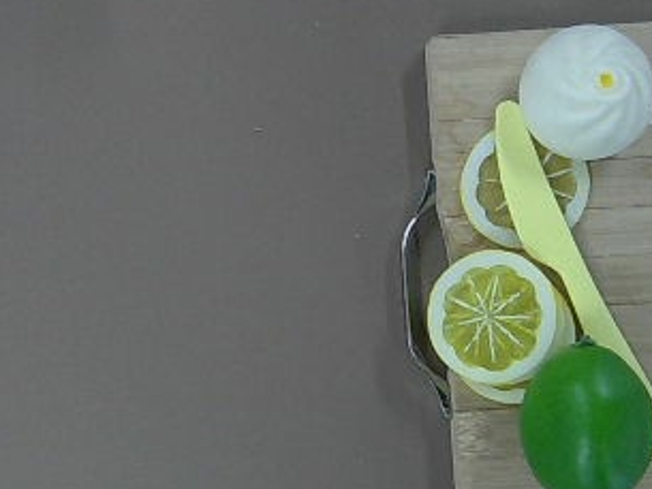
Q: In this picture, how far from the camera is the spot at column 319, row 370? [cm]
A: roughly 47.3cm
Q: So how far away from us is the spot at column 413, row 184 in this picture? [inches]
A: roughly 18.7in
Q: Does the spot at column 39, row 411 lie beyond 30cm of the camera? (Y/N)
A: Y
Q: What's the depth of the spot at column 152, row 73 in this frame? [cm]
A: roughly 47.5cm
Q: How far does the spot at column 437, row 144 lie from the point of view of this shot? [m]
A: roughly 0.461m
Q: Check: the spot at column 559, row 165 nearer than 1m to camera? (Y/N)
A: Y
